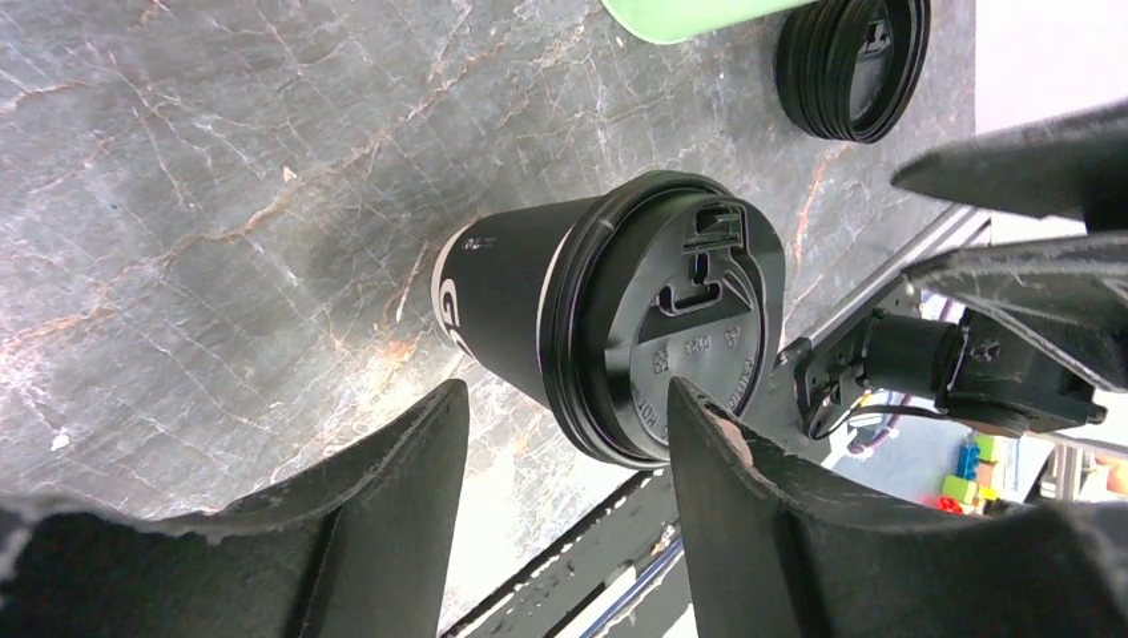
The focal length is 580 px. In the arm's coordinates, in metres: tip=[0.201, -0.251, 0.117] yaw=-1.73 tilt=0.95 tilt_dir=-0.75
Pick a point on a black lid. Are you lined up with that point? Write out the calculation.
Black lid: pixel (668, 318)
Going straight down, the gripper lands at: (554, 388)
Offset right in the image ≈ 0.025 m
Offset up in the image ≈ 0.018 m
Image right, in the arm's axes = (cos(yaw), sin(yaw)) = (cos(-1.73), sin(-1.73)) = (-0.159, -0.987)
Image up, in the arm's axes = (-sin(yaw), cos(yaw)) = (0.987, -0.159)
Move = offset right × image right + offset up × image up = 0.025 × (-0.159, -0.987) + 0.018 × (0.987, -0.159) = (0.014, -0.028) m
New position = tip + move = (0.201, -0.251) + (0.014, -0.028) = (0.215, -0.279) m
Distance to move = √(0.014² + (-0.028)²) = 0.031 m
Lined up (within 0.02 m)? 0.031 ≥ 0.02, so no
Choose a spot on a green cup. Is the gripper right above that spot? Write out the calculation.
Green cup: pixel (656, 29)
Going straight down, the gripper lands at: (554, 388)
Offset right in the image ≈ 0.126 m
Offset up in the image ≈ 0.140 m
Image right, in the arm's axes = (cos(yaw), sin(yaw)) = (cos(-1.73), sin(-1.73)) = (-0.159, -0.987)
Image up, in the arm's axes = (-sin(yaw), cos(yaw)) = (0.987, -0.159)
Move = offset right × image right + offset up × image up = 0.126 × (-0.159, -0.987) + 0.140 × (0.987, -0.159) = (0.118, -0.147) m
New position = tip + move = (0.201, -0.251) + (0.118, -0.147) = (0.319, -0.398) m
Distance to move = √(0.118² + (-0.147)²) = 0.189 m
Lined up (within 0.02 m)? 0.189 ≥ 0.02, so no
